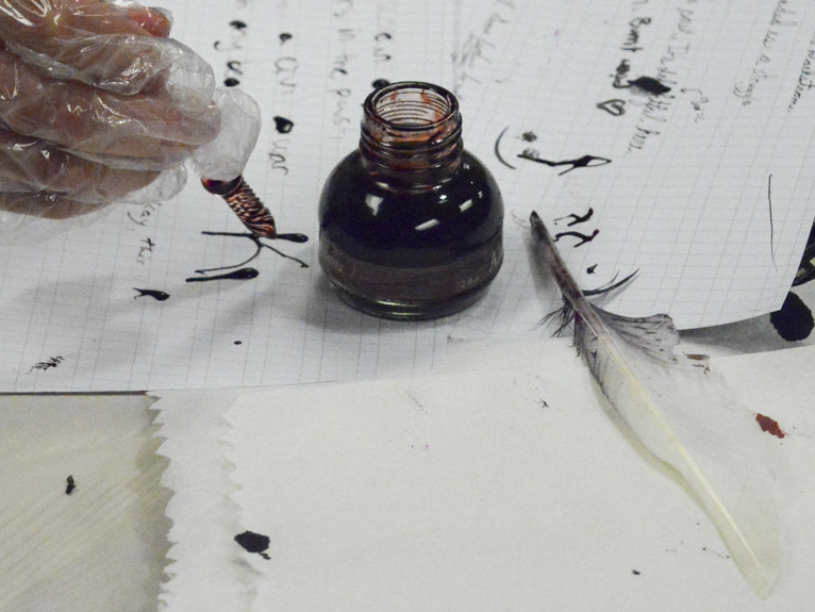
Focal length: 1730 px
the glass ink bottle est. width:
5.2cm
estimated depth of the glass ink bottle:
48.8cm
